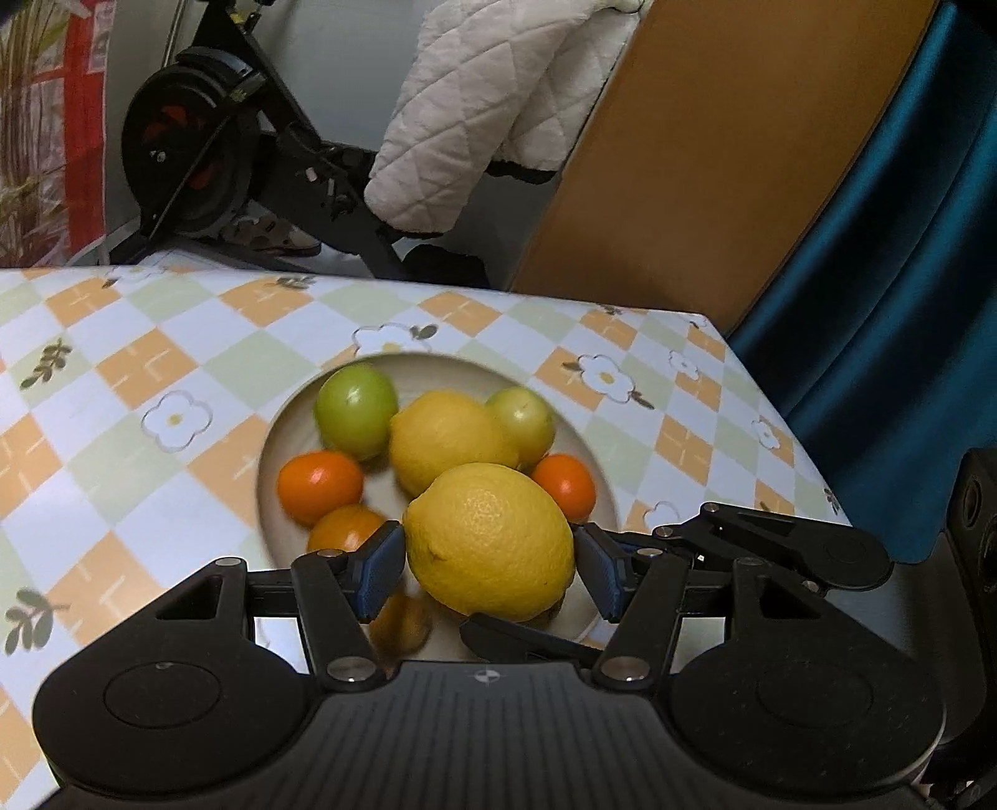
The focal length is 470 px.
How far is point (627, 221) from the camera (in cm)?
52.9
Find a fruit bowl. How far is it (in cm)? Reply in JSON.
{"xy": [292, 434], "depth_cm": 22.6}
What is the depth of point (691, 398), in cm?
41.8
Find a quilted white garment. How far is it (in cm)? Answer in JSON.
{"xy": [506, 80], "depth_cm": 51.0}
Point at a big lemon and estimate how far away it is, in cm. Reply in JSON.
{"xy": [486, 538], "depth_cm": 14.0}
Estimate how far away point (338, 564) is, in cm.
10.6
